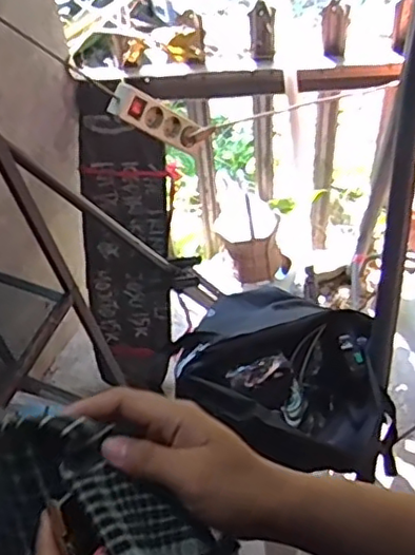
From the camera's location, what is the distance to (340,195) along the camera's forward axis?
256.0 centimetres

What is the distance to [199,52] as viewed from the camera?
1333mm

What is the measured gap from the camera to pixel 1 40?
3.865 ft

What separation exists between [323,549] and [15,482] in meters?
0.20

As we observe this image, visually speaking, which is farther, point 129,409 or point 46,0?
point 46,0

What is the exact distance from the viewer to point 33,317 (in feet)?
4.88

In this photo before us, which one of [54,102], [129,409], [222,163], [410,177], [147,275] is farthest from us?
[222,163]

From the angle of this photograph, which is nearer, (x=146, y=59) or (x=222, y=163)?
(x=146, y=59)

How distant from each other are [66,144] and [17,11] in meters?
0.36

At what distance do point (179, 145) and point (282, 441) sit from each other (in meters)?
0.57

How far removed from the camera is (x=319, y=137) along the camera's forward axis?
1.68 m

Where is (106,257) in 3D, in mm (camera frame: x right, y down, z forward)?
(-250, -49, 1614)

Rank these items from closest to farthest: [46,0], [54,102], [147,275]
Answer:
[46,0] < [54,102] < [147,275]

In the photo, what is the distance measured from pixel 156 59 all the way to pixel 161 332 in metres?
0.69

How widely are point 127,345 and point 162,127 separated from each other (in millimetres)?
730

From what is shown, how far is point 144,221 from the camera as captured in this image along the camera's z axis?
1.59 meters

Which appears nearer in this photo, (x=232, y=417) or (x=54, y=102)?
(x=232, y=417)

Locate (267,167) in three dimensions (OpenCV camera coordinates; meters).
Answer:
(0.161, -0.299, 1.734)

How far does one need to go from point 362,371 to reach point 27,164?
2.138 feet

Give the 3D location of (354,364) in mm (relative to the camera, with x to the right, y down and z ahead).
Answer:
(238, 140, 1046)

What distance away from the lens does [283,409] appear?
3.487 feet

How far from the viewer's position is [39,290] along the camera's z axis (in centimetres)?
109.7

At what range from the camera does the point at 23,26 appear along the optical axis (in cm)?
121.9
